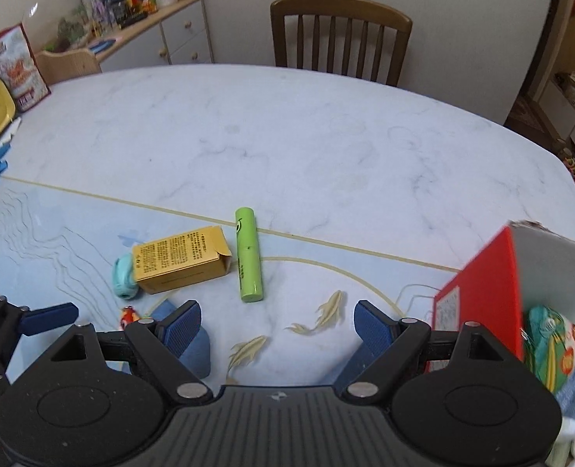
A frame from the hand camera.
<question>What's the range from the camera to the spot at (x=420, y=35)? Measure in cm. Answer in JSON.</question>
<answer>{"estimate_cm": 78.8}</answer>
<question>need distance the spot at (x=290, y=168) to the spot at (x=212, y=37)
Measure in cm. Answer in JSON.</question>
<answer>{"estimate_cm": 103.6}</answer>
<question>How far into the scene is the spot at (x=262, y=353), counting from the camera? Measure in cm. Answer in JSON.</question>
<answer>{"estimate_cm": 20.1}</answer>
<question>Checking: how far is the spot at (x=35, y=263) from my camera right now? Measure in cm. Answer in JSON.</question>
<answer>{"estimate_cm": 23.7}</answer>
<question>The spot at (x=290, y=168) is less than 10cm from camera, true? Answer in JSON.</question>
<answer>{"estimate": false}</answer>
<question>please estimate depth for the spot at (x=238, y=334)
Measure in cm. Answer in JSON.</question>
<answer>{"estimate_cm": 20.8}</answer>
